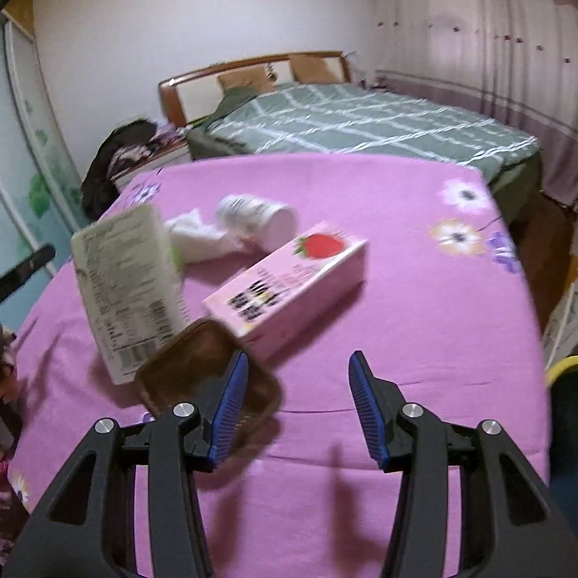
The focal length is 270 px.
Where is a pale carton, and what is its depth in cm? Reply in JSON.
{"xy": [130, 289], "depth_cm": 16.2}
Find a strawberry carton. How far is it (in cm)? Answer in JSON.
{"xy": [286, 285], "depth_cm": 18.3}
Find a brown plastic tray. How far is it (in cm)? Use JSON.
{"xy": [206, 369], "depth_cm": 15.8}
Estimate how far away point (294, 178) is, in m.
0.36
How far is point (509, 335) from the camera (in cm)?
17.1
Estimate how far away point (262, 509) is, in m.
0.12
